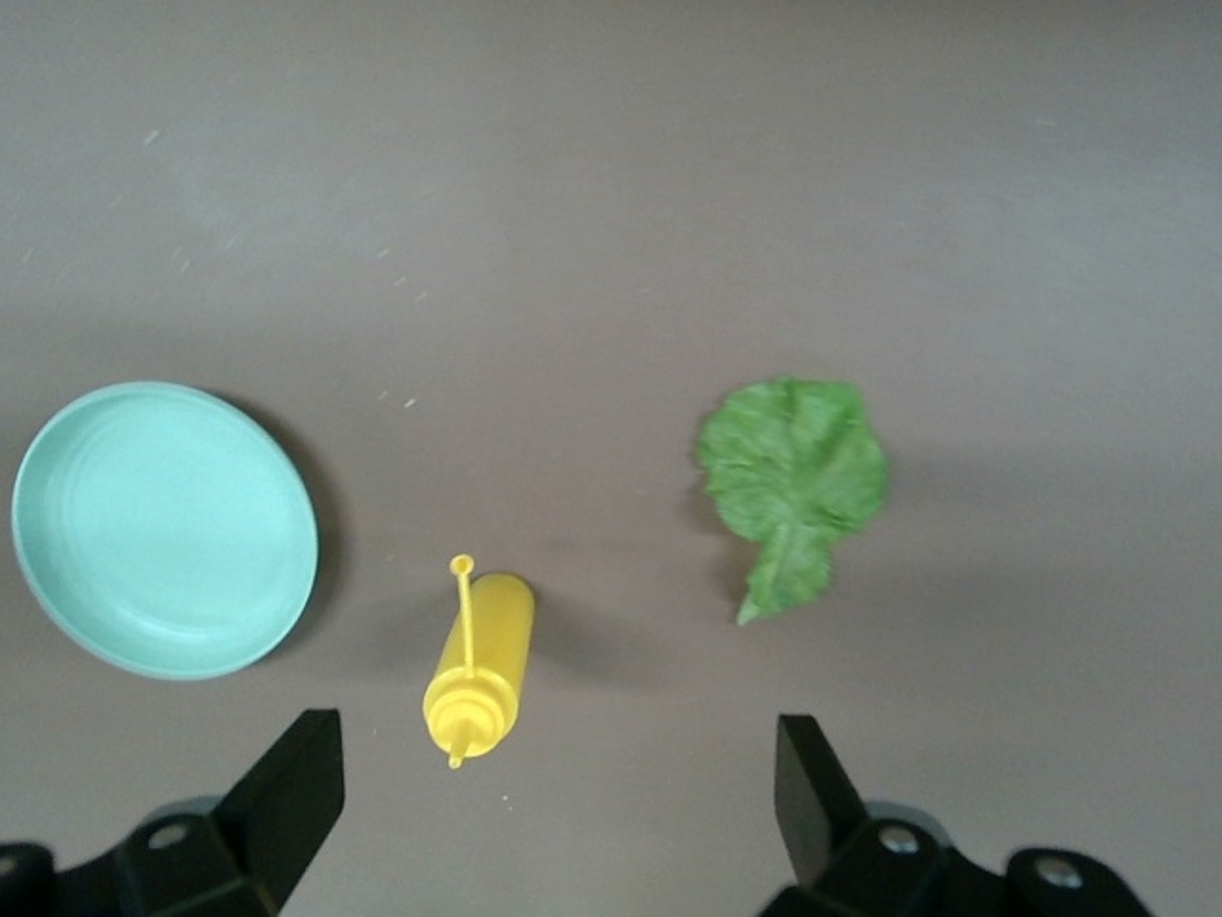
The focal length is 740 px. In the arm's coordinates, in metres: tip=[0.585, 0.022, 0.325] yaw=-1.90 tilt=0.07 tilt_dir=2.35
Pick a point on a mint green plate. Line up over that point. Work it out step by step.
Mint green plate: at (167, 533)
Spot straight below the gripper: (609, 464)
Offset right in the picture ≈ -0.300 m
Offset up in the picture ≈ -0.046 m
Picture right, in the arm's axes = (cos(yaw), sin(yaw)) = (cos(-1.90), sin(-1.90)) = (-0.323, -0.946)
Picture up, in the arm's axes = (-sin(yaw), cos(yaw)) = (0.946, -0.323)
Move = offset right × picture right + offset up × picture up = -0.300 × (-0.323, -0.946) + (-0.046) × (0.946, -0.323) = (0.053, 0.299) m
New position = tip + move = (0.585, 0.022) + (0.053, 0.299) = (0.638, 0.321) m
Distance to move = √(0.053² + 0.299²) = 0.304 m
Lined up before the move (within 0.02 m)? 0.304 ≥ 0.02, so no
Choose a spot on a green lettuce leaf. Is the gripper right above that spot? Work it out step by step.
Green lettuce leaf: at (791, 457)
Spot straight below the gripper: (609, 464)
Offset right in the picture ≈ 0.119 m
Offset up in the picture ≈ 0.006 m
Picture right, in the arm's axes = (cos(yaw), sin(yaw)) = (cos(-1.90), sin(-1.90)) = (-0.323, -0.946)
Picture up, in the arm's axes = (-sin(yaw), cos(yaw)) = (0.946, -0.323)
Move = offset right × picture right + offset up × picture up = 0.119 × (-0.323, -0.946) + 0.006 × (0.946, -0.323) = (-0.033, -0.115) m
New position = tip + move = (0.585, 0.022) + (-0.033, -0.115) = (0.552, -0.093) m
Distance to move = √((-0.033)² + (-0.115)²) = 0.120 m
Lined up (within 0.02 m)? 0.120 ≥ 0.02, so no
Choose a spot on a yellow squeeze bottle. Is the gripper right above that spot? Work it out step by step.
Yellow squeeze bottle: at (472, 696)
Spot straight below the gripper: (609, 464)
Offset right in the picture ≈ -0.063 m
Offset up in the picture ≈ -0.088 m
Picture right, in the arm's axes = (cos(yaw), sin(yaw)) = (cos(-1.90), sin(-1.90)) = (-0.323, -0.946)
Picture up, in the arm's axes = (-sin(yaw), cos(yaw)) = (0.946, -0.323)
Move = offset right × picture right + offset up × picture up = -0.063 × (-0.323, -0.946) + (-0.088) × (0.946, -0.323) = (-0.063, 0.088) m
New position = tip + move = (0.585, 0.022) + (-0.063, 0.088) = (0.522, 0.110) m
Distance to move = √((-0.063)² + 0.088²) = 0.108 m
Lined up (within 0.02 m)? 0.108 ≥ 0.02, so no
